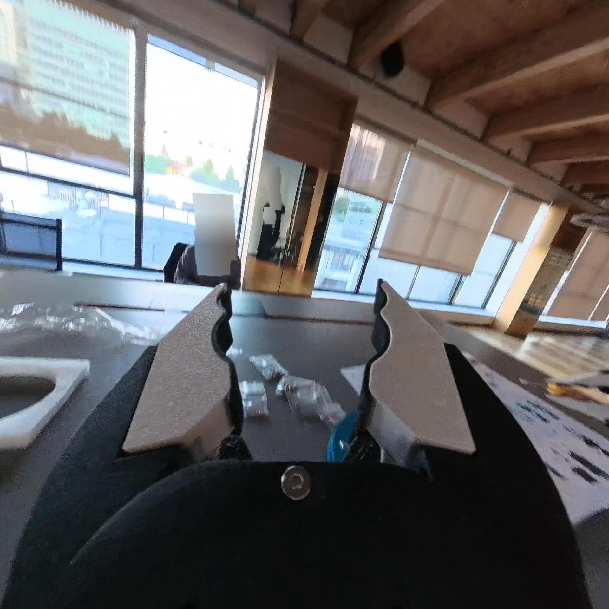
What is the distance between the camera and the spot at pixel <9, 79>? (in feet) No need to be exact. 8
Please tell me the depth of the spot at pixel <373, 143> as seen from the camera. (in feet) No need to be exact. 11
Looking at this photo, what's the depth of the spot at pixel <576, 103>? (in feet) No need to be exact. 10
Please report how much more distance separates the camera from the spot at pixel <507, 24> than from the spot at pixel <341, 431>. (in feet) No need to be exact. 7
